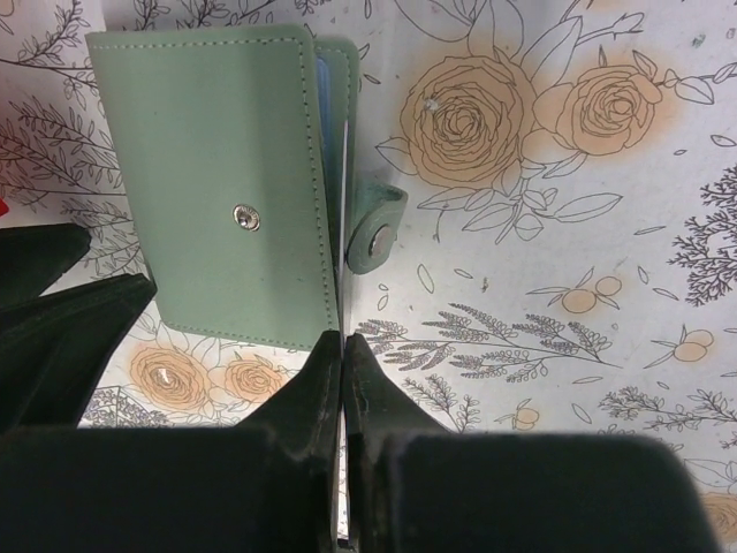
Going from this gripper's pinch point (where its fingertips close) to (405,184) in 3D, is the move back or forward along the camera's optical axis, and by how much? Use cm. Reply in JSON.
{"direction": "forward", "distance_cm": 1.9}

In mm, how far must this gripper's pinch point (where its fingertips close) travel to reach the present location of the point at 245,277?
40

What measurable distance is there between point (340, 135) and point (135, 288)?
0.09 m

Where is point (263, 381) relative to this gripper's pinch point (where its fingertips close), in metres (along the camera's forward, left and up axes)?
(0.073, 0.040, -0.028)

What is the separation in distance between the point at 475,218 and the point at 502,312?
4.1 centimetres

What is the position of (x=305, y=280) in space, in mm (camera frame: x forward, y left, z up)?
(154, 20, -1)

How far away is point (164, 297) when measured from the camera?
0.591ft

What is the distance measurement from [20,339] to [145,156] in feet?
0.21

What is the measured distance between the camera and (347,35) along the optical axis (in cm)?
14.6

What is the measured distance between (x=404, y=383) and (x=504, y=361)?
0.139 feet

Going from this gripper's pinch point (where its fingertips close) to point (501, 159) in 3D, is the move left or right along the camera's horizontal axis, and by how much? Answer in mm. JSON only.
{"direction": "right", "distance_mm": 49}

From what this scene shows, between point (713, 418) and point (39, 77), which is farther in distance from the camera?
point (713, 418)

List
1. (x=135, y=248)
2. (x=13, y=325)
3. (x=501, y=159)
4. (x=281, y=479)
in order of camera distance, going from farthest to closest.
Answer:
1. (x=135, y=248)
2. (x=501, y=159)
3. (x=13, y=325)
4. (x=281, y=479)

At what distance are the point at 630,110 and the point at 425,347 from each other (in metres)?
0.11

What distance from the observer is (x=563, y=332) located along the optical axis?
0.19 m

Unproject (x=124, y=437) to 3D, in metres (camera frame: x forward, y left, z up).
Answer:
(0.033, 0.017, -0.011)

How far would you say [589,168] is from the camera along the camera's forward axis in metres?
0.16

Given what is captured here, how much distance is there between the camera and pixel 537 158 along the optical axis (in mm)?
159

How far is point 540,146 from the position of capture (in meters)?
0.16

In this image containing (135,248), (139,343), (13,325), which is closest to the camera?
(13,325)

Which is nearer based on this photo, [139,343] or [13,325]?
[13,325]

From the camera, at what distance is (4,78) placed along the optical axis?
163mm

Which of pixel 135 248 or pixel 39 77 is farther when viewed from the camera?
pixel 135 248

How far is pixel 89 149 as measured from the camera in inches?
6.82

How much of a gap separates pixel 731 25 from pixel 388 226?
0.347ft

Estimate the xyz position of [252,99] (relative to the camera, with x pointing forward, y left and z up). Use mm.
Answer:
(128, 30, 46)

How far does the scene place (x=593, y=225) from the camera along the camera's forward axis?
0.550 ft
